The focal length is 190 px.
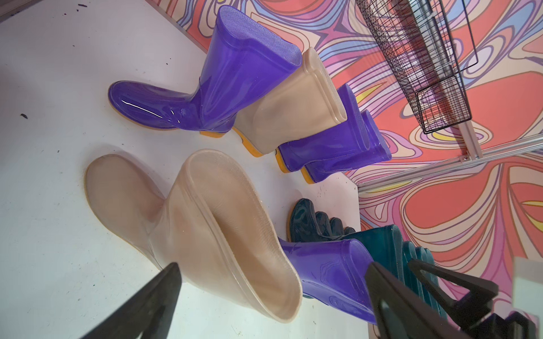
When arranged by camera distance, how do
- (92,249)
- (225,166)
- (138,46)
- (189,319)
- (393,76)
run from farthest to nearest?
(393,76) > (138,46) > (189,319) > (92,249) > (225,166)

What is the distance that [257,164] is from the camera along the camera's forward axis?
56.0 cm

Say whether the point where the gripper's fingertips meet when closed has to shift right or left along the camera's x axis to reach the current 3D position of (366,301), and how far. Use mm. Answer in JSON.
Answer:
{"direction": "right", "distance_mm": 134}

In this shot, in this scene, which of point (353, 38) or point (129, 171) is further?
point (353, 38)

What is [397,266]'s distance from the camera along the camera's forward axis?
0.341 m

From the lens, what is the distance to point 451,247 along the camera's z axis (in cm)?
65.3

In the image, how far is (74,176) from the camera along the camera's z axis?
296 mm

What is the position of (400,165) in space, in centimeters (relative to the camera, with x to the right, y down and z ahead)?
(57.3, -0.7, 84.9)

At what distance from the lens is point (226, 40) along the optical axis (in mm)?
246

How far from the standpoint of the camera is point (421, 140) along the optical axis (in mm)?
725

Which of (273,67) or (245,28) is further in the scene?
(273,67)

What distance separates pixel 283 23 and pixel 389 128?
20.12 inches

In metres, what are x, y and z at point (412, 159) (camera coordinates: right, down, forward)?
(0.596, -0.030, 0.807)

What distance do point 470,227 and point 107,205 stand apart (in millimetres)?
994

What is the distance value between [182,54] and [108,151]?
305 mm

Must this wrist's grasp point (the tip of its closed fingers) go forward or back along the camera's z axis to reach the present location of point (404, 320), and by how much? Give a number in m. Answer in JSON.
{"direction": "back", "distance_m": 0.026}

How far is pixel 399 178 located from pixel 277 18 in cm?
81.5

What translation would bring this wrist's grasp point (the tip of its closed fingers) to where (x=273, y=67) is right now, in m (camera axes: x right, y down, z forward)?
(0.001, -0.199, 0.208)

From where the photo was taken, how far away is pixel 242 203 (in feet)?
0.679

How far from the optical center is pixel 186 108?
37.3cm

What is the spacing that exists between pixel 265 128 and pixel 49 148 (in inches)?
14.84

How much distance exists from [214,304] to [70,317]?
0.208 meters

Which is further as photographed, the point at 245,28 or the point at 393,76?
the point at 393,76

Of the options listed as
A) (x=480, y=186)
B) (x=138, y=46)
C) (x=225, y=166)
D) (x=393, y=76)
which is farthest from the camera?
(x=480, y=186)

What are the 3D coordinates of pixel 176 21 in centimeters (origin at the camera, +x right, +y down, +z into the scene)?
(-26.8, -38.3, 53.2)

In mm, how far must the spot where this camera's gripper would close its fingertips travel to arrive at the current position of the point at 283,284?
126

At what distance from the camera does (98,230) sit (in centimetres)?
29.6
